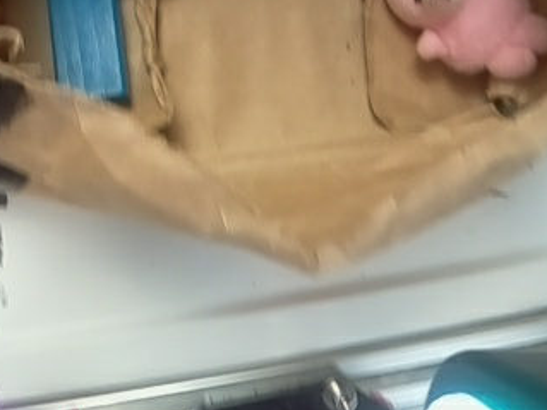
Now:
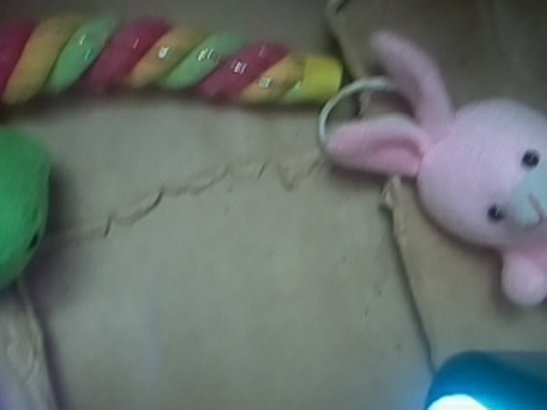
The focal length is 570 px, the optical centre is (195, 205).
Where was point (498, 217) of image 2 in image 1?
[418, 0]
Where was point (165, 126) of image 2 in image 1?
out of view
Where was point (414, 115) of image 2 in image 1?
out of view
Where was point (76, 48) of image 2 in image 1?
out of view
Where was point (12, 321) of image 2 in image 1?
out of view
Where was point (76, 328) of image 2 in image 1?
[170, 15]
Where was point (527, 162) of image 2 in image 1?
out of view
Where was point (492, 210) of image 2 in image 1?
out of view
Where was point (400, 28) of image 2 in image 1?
out of view
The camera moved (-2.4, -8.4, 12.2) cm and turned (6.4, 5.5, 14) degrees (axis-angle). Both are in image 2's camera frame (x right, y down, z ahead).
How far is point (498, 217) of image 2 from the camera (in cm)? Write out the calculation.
Match in image 1: (418, 0)
Lens distortion: too large to triangulate
Estimated depth ≈ 14.1 cm
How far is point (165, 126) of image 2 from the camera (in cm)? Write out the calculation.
Match in image 1: out of view, so can't triangulate
Estimated depth ≈ 16.2 cm
